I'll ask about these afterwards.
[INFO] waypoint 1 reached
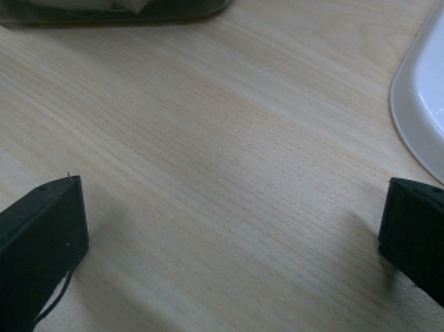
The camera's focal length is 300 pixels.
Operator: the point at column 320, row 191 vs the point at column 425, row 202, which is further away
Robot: the point at column 320, row 191
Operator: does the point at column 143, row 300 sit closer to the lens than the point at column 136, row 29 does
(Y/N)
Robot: Y
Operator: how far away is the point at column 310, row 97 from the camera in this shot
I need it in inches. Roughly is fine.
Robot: 5 inches
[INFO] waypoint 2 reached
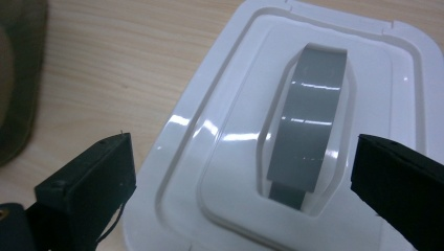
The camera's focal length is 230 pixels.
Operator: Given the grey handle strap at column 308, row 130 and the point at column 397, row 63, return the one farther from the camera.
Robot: the point at column 397, row 63
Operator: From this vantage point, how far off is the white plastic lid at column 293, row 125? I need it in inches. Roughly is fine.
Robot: 5 inches
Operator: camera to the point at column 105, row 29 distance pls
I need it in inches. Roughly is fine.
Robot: 8 inches
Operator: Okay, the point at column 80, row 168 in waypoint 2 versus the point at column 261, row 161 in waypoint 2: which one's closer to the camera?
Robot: the point at column 80, row 168 in waypoint 2
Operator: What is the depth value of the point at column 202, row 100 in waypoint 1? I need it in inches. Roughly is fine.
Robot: 5 inches
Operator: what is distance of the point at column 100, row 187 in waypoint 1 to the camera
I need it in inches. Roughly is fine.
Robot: 4 inches
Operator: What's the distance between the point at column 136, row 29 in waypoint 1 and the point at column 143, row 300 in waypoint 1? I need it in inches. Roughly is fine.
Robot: 5 inches
